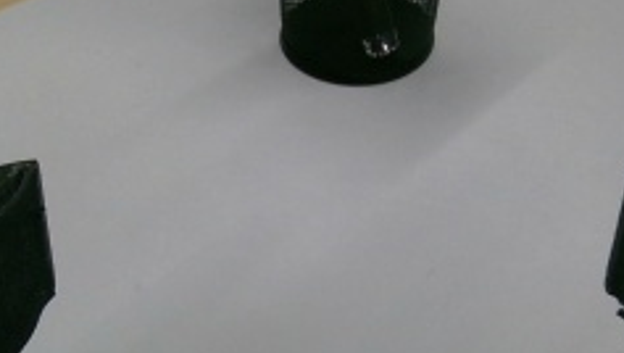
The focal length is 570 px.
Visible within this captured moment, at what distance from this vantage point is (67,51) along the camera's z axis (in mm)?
314

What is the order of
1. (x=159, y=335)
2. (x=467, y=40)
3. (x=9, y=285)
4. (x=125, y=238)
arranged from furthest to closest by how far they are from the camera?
(x=467, y=40) → (x=125, y=238) → (x=159, y=335) → (x=9, y=285)

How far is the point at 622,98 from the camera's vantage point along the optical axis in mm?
282

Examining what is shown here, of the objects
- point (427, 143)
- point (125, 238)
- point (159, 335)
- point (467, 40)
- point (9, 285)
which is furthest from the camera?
point (467, 40)

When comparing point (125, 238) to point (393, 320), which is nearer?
point (393, 320)

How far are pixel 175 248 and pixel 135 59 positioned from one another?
0.430 feet

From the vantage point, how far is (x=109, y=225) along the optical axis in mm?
234

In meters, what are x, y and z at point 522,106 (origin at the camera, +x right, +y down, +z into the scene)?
(0.101, -0.034, 0.279)

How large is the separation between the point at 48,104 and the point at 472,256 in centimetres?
21.6

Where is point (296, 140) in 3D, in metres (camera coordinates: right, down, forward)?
(-0.008, -0.016, 0.266)

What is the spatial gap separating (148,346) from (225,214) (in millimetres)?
62

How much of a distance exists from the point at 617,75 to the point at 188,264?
0.759 ft

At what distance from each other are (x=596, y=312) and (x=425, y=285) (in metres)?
0.06

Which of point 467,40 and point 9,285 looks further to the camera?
point 467,40

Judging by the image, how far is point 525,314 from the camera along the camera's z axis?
20.7 cm

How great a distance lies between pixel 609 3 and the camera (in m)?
0.34

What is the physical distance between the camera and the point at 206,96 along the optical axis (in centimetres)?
28.7

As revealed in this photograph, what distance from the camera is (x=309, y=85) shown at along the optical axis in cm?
29.1

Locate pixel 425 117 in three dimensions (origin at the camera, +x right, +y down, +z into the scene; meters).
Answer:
(0.054, -0.028, 0.276)

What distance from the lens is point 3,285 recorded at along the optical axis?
7.8 centimetres

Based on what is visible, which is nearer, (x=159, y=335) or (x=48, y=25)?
(x=159, y=335)

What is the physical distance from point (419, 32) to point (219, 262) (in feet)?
0.49

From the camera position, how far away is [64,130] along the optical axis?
27.2cm
